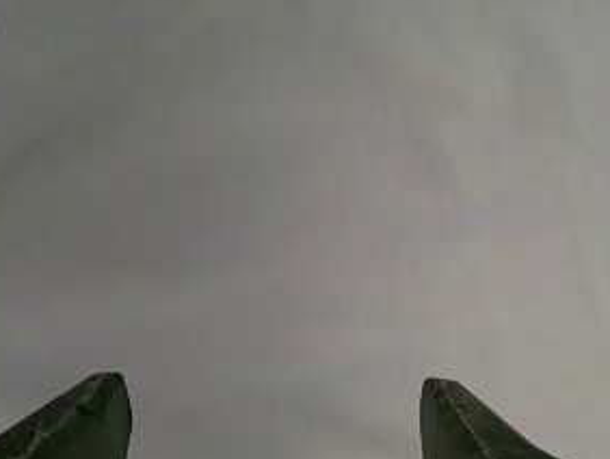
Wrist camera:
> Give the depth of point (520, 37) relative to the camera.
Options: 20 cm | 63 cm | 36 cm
20 cm
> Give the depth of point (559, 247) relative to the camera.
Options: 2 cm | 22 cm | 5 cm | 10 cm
22 cm
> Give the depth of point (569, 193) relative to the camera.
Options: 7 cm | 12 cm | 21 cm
21 cm
